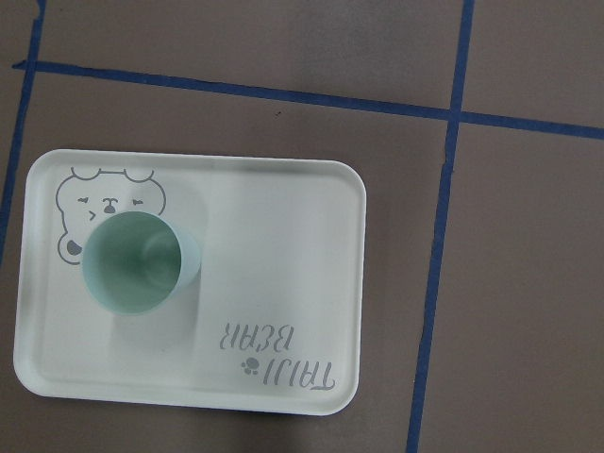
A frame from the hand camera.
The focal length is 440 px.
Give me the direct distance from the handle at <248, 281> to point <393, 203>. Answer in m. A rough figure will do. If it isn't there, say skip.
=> skip
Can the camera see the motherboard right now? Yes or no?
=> no
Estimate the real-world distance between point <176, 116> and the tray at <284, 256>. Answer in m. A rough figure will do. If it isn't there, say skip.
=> 0.16
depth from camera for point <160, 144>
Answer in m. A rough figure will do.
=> 0.41
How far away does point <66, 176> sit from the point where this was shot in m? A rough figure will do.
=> 0.40
